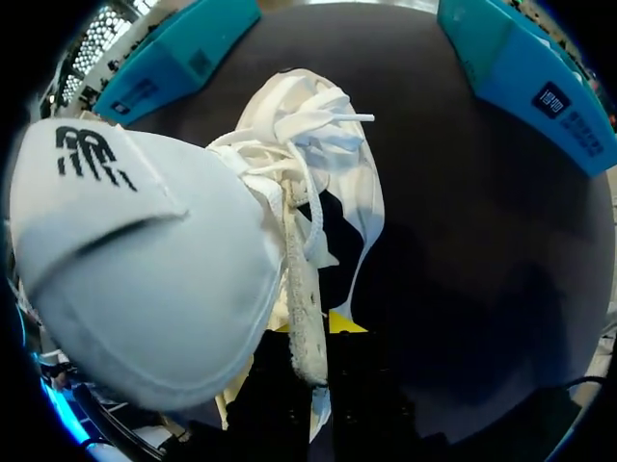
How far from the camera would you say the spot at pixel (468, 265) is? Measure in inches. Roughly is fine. 6
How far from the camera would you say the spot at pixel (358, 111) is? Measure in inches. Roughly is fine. 7
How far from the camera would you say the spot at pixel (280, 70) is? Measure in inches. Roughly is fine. 8
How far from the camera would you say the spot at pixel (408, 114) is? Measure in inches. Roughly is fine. 7
